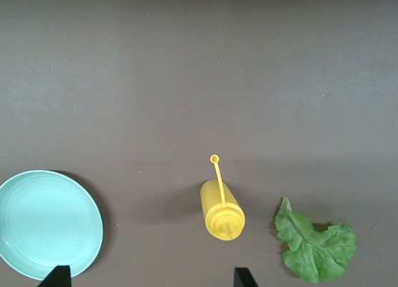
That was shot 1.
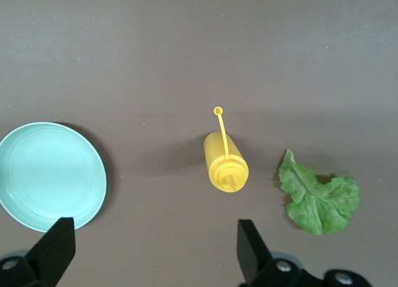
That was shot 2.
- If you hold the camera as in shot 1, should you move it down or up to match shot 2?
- Down
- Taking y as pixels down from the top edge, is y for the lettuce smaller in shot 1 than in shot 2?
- No
